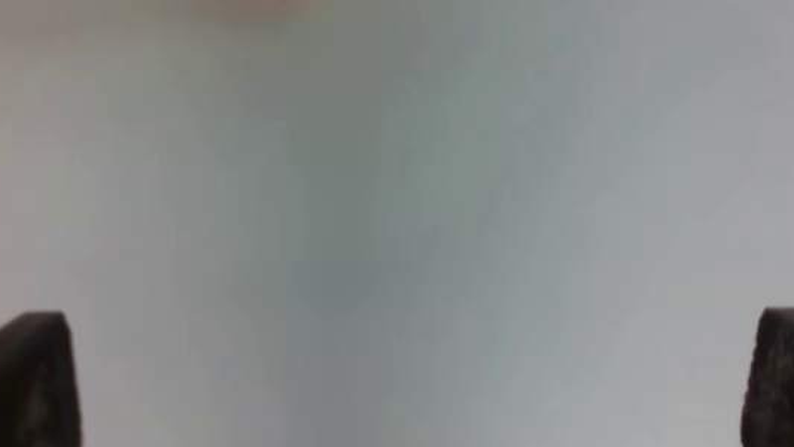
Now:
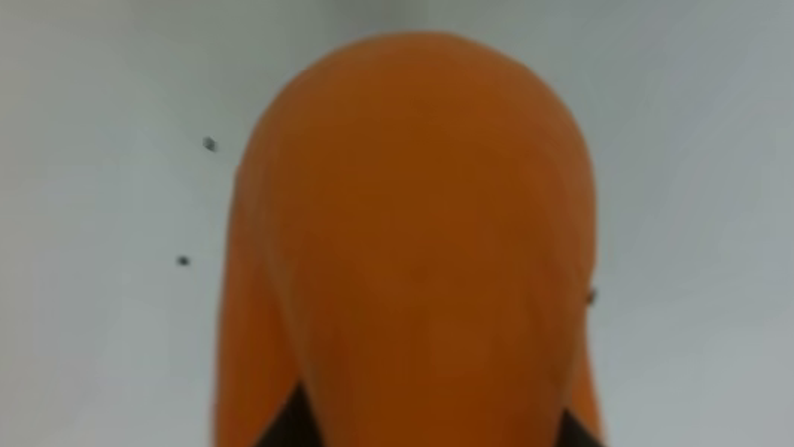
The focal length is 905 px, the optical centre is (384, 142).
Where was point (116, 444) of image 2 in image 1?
[126, 33]
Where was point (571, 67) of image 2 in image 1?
out of view
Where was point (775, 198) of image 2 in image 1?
out of view
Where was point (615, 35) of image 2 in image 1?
out of view
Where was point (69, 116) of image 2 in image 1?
out of view
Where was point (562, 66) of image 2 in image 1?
out of view
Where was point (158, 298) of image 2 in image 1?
out of view
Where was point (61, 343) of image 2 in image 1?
out of view
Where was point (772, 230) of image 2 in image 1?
out of view
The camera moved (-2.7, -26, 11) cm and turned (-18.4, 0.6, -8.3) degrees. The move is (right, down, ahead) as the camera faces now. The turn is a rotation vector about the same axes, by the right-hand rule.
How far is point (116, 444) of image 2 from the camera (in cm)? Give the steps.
Match in image 1: (126, 33)
Lens distortion: small
Without the rotation = (126, 33) rotated by (18.4, -0.6, 8.3) degrees = (131, -328)
Disparity in y = -328 − 444 = -772 px
Pixels from centre = -328 − 142 = -470 px
Depth = (focal length × move down − pixels from centre × move ahead) / disparity = (905 × (-26) − (-470) × 11) / (-772) = (-23530 − (-5170)) / (-772) = -18360 / (-772) = 23.8 cm
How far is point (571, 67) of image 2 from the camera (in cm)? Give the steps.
Match in image 1: out of view, so can't triangulate
Depth ≈ 21.8 cm
